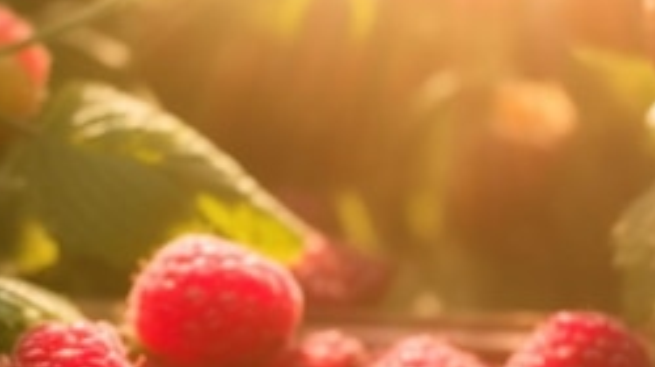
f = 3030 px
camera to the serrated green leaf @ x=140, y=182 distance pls 41.9 cm
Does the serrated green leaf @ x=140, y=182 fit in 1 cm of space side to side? Nope
